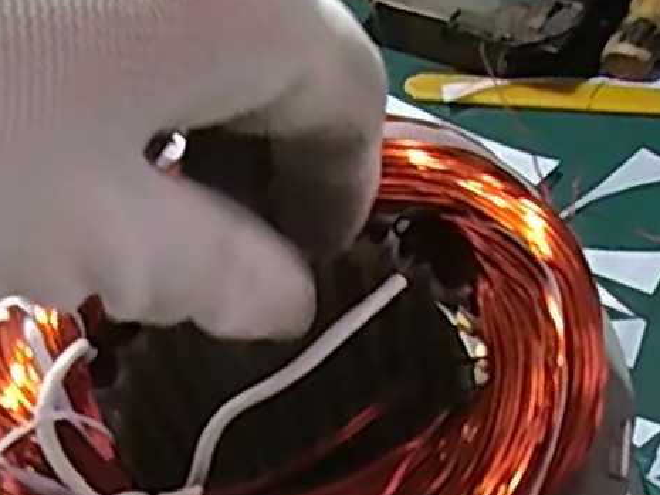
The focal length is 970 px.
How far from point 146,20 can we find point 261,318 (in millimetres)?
72

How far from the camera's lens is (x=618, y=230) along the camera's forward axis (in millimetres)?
430

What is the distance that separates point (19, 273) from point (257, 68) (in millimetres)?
43

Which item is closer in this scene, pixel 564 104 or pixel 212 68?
pixel 212 68

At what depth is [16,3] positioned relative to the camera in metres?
0.112

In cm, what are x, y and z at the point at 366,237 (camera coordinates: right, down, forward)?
(1.0, -0.3, 25.5)

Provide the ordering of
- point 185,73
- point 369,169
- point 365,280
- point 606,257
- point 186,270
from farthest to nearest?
point 606,257, point 365,280, point 369,169, point 186,270, point 185,73

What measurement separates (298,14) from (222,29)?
0.017 metres

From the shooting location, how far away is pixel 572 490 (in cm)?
21.1

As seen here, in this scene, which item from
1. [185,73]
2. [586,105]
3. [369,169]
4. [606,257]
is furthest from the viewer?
[586,105]

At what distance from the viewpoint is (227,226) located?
0.165 m

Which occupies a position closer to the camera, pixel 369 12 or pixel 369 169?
pixel 369 169

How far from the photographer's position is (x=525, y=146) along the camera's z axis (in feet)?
1.523

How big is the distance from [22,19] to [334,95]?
5.4 centimetres

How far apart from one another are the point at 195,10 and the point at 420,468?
0.296 feet

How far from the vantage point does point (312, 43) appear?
0.142m

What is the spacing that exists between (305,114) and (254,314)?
0.134ft

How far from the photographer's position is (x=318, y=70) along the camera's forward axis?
14.5cm

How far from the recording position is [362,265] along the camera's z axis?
25.7 centimetres

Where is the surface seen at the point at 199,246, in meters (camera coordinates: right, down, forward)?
(-0.021, 0.000, 0.157)

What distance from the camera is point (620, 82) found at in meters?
0.492

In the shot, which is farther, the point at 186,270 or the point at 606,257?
the point at 606,257

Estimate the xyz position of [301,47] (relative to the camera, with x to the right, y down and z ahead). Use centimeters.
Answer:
(-0.4, -2.9, 14.0)
